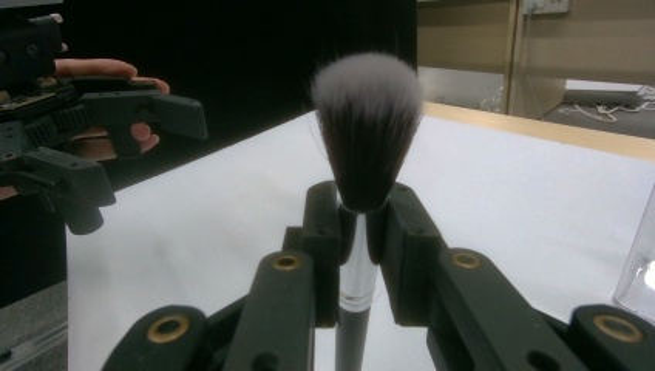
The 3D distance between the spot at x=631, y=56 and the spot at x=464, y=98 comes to ninety-three centimetres.
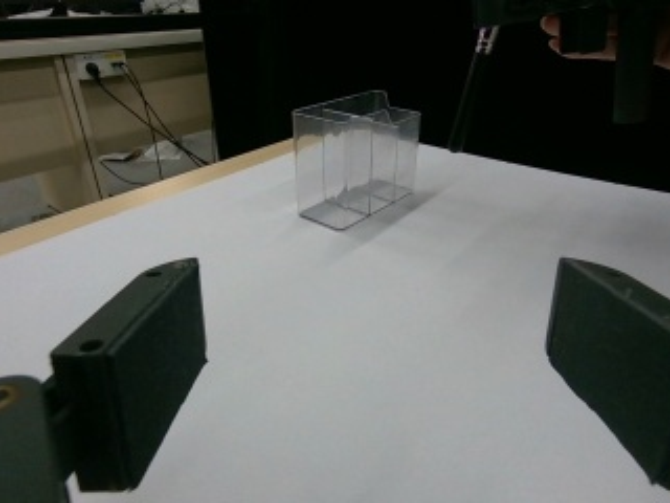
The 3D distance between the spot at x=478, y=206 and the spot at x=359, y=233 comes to fourteen centimetres.
